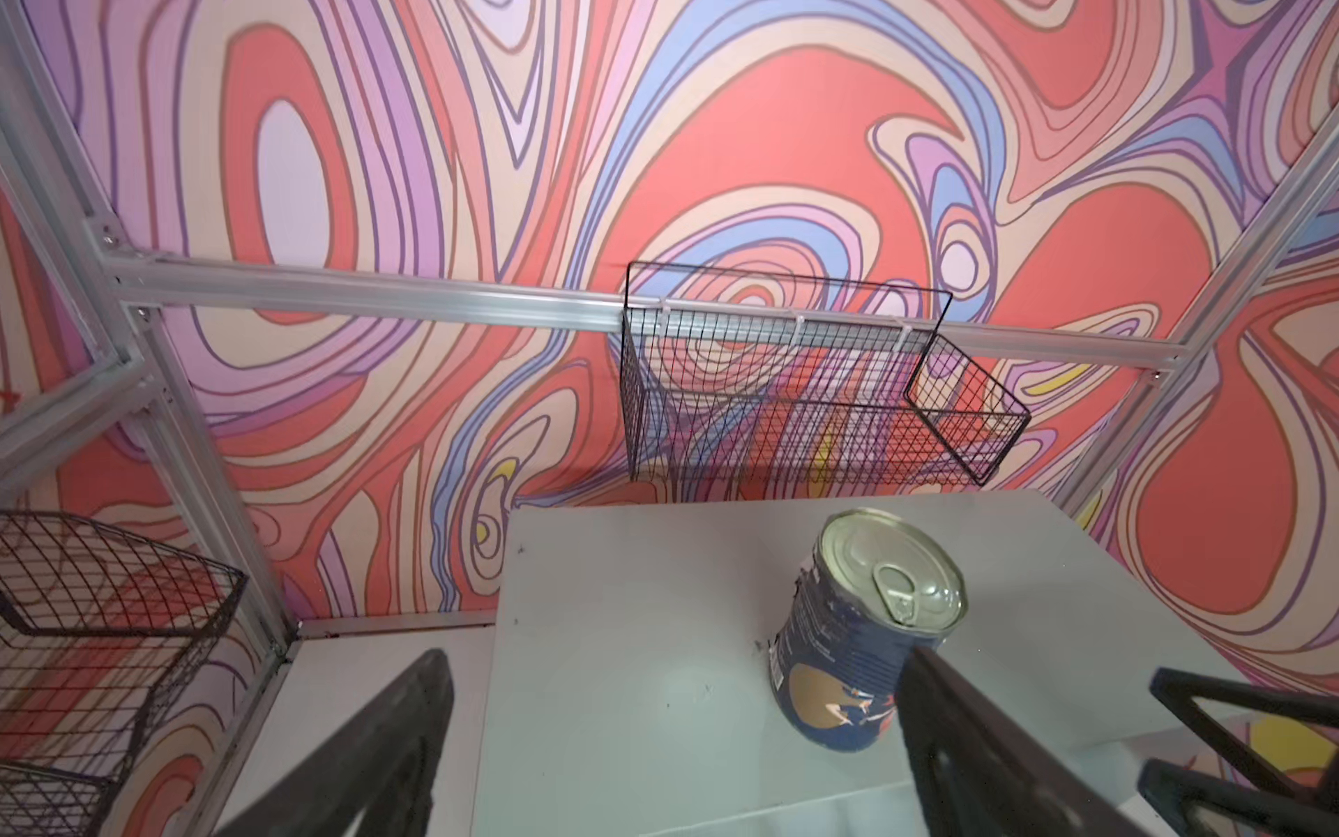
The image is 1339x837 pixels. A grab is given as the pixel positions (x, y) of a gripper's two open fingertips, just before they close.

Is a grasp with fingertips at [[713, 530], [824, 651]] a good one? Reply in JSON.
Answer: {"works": false, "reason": "finger_hits_object"}

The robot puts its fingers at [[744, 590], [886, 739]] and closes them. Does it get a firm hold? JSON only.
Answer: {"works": false, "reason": "misses"}

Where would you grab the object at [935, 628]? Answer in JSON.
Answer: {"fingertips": [[797, 554], [957, 664]]}

